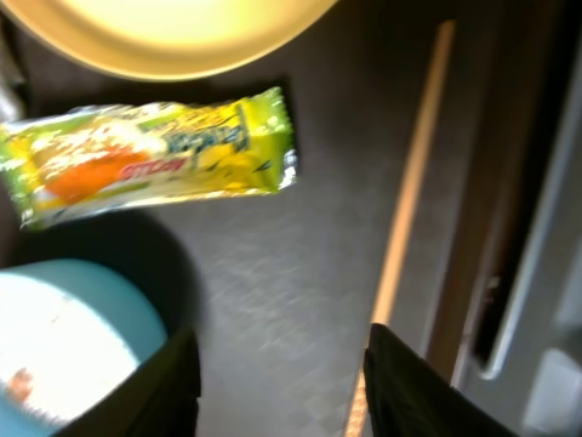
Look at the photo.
Side to side, the width of the green-and-yellow wrapper near (97, 159) is about 0.043 m.
Judging from the image, the green-and-yellow wrapper near (97, 159) is about 0.135 m long.
The green-and-yellow wrapper near (97, 159) is at a depth of 0.179 m.
